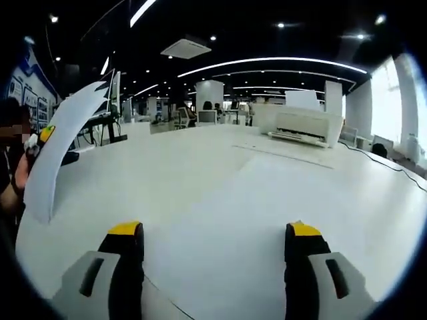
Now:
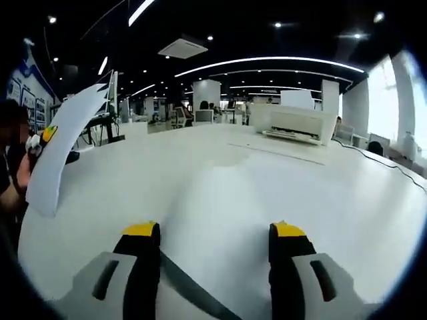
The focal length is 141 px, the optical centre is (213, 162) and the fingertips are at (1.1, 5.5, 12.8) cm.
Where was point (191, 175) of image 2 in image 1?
[194, 177]
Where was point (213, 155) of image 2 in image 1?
[217, 157]
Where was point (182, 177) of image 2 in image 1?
[185, 179]
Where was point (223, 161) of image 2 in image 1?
[227, 163]
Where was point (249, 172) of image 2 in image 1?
[254, 174]
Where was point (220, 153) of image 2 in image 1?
[224, 156]
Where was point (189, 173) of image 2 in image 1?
[192, 175]
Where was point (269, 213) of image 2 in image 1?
[277, 215]
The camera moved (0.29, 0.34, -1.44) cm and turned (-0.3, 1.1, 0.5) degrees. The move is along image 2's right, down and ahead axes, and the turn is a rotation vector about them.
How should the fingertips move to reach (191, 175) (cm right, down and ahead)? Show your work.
Same point in image 1: (194, 177)
Lens distortion: small
Corrected for the turn = (194, 177) rotated by (0.3, -1.1, -0.5) degrees = (191, 176)
Parallax in y = 176 - 175 = 1 px, too small to triangulate
Depth by eye ~ 23.2 cm
Right of the camera ~ -3.8 cm
Down from the camera ~ 2.2 cm
Offset = (right, down, depth) - fingertips = (-3.8, 2.2, 23.2) - (1.1, 5.5, 12.8) = (-4.9, -3.3, 10.4) cm
Between the fingers? no
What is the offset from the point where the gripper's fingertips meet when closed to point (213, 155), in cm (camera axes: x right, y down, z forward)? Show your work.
Same point in image 1: (217, 157)
Lens distortion: small
Corrected for the turn = (217, 157) rotated by (0.3, -1.1, -0.5) degrees = (214, 156)
Parallax in x = 214 - 213 = 1 px, too small to triangulate
Depth by eye ~ 33.2 cm
Right of the camera ~ -0.2 cm
Down from the camera ~ -1.7 cm
Offset = (right, down, depth) - fingertips = (-0.2, -1.7, 33.2) - (1.1, 5.5, 12.8) = (-1.3, -7.2, 20.4) cm
Between the fingers? no
